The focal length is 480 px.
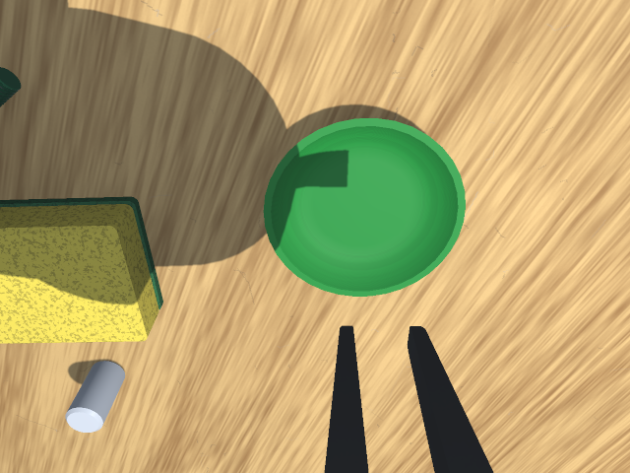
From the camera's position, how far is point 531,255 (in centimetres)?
22.1

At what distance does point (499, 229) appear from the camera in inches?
8.42

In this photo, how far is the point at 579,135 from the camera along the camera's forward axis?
0.191 metres

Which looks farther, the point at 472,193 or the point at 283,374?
the point at 283,374

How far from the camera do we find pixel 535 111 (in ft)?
0.613

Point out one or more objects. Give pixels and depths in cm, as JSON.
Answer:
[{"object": "sponge", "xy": [76, 271], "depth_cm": 19.5}, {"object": "bowl", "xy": [364, 207], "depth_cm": 20.5}, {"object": "cylinder", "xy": [95, 397], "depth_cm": 23.8}]

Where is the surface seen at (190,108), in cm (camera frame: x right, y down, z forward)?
(-4.9, -5.0, 18.9)

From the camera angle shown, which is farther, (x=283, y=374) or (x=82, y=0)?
(x=283, y=374)

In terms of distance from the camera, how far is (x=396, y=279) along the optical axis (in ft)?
0.699

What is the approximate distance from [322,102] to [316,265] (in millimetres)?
70

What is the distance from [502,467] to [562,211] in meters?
0.181

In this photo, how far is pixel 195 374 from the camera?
264 mm

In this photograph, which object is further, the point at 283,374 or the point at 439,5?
the point at 283,374

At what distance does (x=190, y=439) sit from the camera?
29.3 centimetres

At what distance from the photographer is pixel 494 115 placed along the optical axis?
188mm

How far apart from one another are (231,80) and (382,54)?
0.188 ft

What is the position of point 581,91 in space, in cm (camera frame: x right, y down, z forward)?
(10.1, -5.5, 18.3)

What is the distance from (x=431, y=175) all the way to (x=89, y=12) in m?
0.141
